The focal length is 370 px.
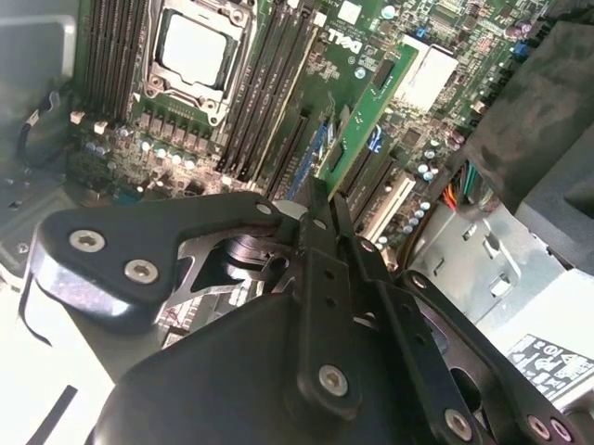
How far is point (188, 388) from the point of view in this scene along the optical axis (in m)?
0.06

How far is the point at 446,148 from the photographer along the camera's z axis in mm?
303

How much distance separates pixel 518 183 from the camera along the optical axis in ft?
0.67

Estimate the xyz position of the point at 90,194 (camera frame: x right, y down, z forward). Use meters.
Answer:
(-0.187, -0.023, 0.332)

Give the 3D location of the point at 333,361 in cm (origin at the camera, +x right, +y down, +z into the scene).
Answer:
(0.7, 2.7, 7.0)

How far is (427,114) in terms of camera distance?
0.29m

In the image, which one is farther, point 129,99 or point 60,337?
point 129,99

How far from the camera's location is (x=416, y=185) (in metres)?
0.32

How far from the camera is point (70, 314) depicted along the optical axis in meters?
0.07

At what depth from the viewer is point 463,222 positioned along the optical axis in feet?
0.93

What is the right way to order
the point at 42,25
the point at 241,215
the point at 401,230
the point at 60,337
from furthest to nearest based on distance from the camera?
the point at 401,230, the point at 42,25, the point at 241,215, the point at 60,337

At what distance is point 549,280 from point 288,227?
0.500 ft

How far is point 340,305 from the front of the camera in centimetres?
8.6

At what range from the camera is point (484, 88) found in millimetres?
276

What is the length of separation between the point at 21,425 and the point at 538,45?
1.85m

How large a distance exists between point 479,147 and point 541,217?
0.268ft

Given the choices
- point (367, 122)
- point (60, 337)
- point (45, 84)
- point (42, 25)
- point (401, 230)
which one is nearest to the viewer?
point (60, 337)

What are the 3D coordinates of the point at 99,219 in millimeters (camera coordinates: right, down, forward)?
(-43, 0, 80)

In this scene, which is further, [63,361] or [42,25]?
[42,25]

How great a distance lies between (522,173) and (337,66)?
15.1 centimetres

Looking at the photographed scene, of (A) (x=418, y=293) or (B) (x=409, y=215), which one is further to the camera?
(B) (x=409, y=215)

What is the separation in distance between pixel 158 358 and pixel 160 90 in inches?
10.98

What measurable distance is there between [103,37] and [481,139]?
0.29 metres
